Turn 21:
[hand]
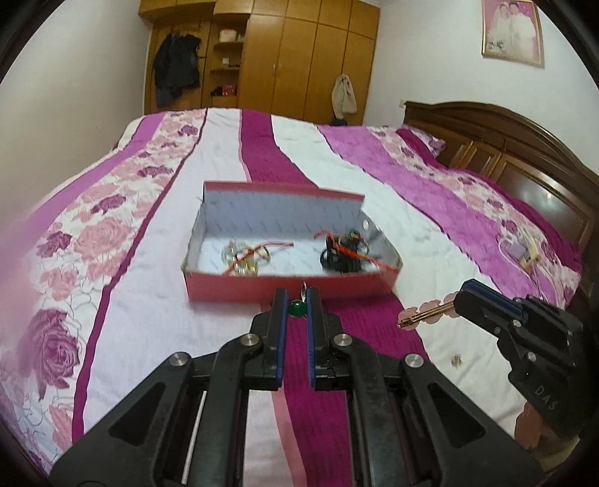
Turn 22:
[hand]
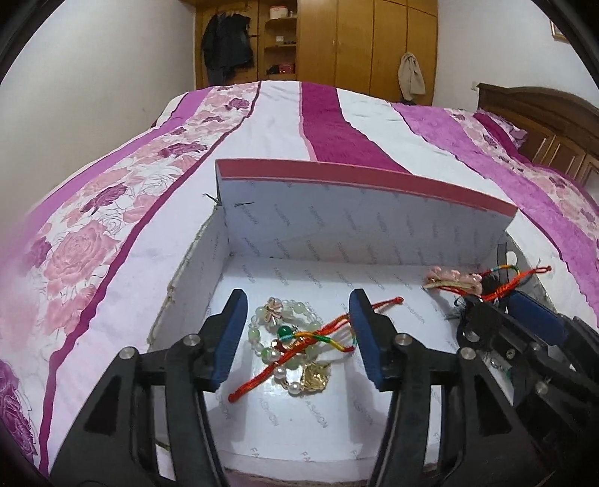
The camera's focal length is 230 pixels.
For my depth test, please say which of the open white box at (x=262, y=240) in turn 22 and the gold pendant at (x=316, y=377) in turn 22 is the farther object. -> The open white box
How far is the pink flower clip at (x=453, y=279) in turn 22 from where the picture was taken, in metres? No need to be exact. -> 0.14 m
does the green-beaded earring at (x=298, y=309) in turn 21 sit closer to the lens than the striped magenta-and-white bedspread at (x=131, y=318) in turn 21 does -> Yes
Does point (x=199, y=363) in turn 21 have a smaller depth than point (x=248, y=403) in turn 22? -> Yes
